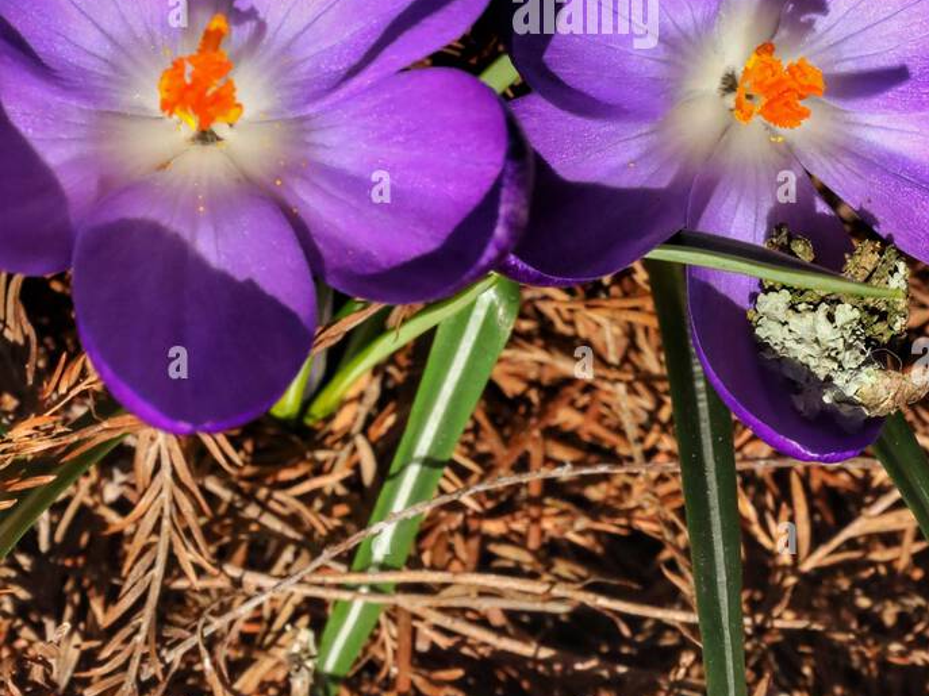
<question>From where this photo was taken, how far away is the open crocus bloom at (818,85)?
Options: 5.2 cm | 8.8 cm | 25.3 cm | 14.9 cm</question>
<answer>25.3 cm</answer>
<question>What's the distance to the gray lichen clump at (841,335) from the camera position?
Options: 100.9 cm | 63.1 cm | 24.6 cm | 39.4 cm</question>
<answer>24.6 cm</answer>
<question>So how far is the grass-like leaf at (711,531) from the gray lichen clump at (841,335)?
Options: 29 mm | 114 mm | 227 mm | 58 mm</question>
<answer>29 mm</answer>
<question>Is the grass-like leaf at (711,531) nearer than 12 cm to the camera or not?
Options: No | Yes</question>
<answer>No</answer>
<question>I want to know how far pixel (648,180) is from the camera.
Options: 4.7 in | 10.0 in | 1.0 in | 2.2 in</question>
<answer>10.0 in</answer>
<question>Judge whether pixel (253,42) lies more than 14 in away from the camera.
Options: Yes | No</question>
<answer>No</answer>
